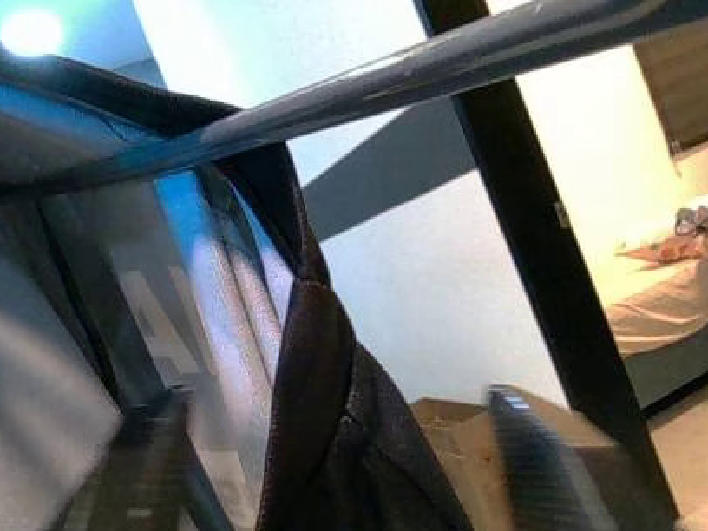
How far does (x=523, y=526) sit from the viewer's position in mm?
96

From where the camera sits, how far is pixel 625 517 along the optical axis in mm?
80

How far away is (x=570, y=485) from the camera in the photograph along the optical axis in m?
0.09

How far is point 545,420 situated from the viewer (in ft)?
0.33

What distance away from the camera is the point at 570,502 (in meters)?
0.09
